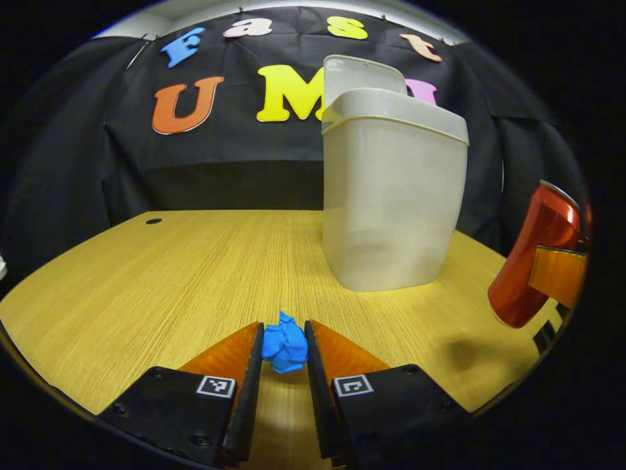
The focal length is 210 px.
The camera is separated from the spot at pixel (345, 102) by 17.2 centimetres.
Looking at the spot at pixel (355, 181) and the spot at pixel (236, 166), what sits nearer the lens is the spot at pixel (355, 181).
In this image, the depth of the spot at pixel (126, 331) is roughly 13.0 centimetres.
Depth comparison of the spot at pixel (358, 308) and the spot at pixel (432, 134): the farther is the spot at pixel (358, 308).
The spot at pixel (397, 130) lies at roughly 17.1 centimetres from the camera.
